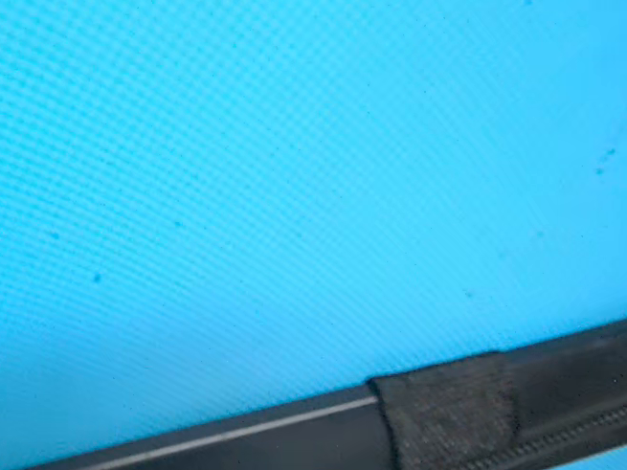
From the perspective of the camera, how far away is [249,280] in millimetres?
79

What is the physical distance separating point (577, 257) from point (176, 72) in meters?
0.071

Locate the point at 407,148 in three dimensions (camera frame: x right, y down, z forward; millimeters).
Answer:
(10, -9, 81)

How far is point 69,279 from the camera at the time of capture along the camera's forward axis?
68 mm

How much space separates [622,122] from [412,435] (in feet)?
0.161

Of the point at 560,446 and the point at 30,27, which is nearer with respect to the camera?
the point at 30,27

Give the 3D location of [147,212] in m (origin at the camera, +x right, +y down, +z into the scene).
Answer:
(-0.019, -0.002, 0.069)

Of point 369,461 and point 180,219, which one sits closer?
point 180,219

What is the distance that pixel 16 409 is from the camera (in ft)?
0.237

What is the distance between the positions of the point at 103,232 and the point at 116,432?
0.093 ft

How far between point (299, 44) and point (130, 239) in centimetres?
2.6

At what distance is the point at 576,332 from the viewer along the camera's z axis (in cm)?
11.6

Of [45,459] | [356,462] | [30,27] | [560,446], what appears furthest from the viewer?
[560,446]

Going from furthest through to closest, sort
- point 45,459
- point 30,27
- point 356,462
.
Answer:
point 356,462
point 45,459
point 30,27

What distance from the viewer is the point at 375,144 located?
79mm

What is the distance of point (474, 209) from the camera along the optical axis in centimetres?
9.2

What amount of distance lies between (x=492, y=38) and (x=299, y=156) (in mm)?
25

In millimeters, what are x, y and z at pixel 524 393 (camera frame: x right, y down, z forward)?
(31, 24, 111)

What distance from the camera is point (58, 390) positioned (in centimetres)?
7.4

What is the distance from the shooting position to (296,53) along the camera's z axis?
0.068 m

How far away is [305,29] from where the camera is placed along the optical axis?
0.068 meters

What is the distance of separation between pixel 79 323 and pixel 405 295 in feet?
0.149

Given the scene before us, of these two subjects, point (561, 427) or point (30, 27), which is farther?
point (561, 427)
